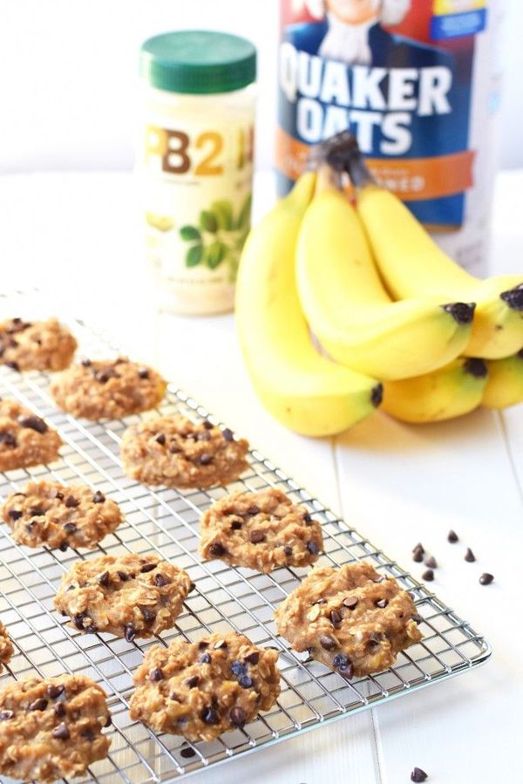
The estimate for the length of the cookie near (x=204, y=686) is 6.9 centimetres.
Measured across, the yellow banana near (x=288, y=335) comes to 3.9 centimetres.
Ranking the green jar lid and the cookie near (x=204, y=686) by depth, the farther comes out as the green jar lid.
